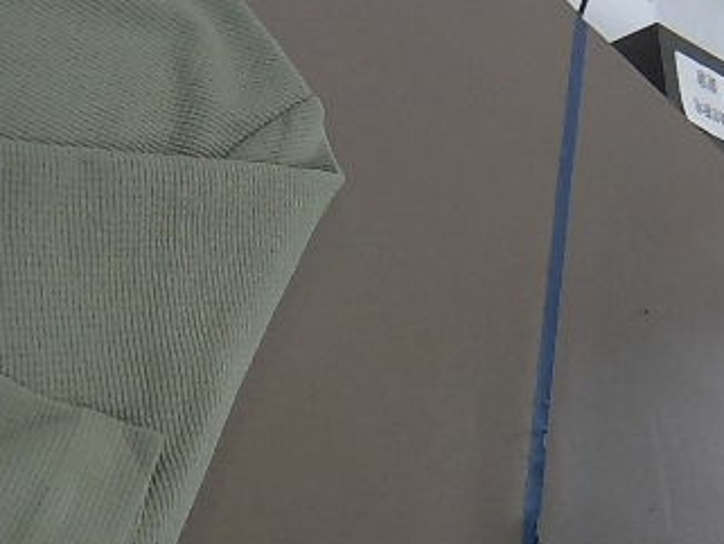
Q1. Tell me the distance from the camera to pixel <307, 238>.
(A) 25.2cm
(B) 35.5cm
(C) 17.9cm
A1. B

Q2. For pixel <686, 436> and pixel <472, 294>, how much farther from the camera is the first?
(A) 10.0cm
(B) 29.4cm
(C) 5.8cm
(D) 17.2cm
A2. A

Q3. What is the direct line distance between pixel <686, 436> and pixel <174, 305>?
(A) 31.4cm
(B) 67.9cm
A3. A

Q4. Camera-to-pixel <174, 305> range?
(A) 20.8cm
(B) 31.9cm
A4. B

Q5. distance from camera to pixel <71, 68>?
(A) 49.2cm
(B) 31.4cm
(C) 20.1cm
A5. B

Q6. Need depth of pixel <612, 375> from the camera.
(A) 81.7cm
(B) 49.2cm
A6. B

Q7. Can you tell how far pixel <380, 159> is from the camera?
(A) 24.9cm
(B) 40.8cm
(C) 66.6cm
(D) 108.9cm
A7. B

Q8. How far do you reckon pixel <380, 159> is from pixel <307, 238>?
(A) 9.6cm
(B) 13.8cm
(C) 4.6cm
(D) 6.6cm
A8. D

